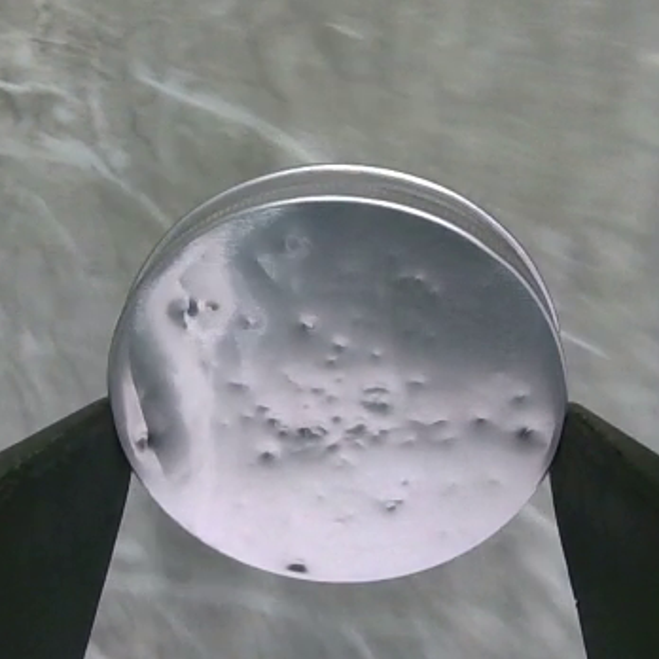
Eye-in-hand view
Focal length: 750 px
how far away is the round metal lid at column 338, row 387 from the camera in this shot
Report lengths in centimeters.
13.3

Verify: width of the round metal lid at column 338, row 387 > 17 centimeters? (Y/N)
N

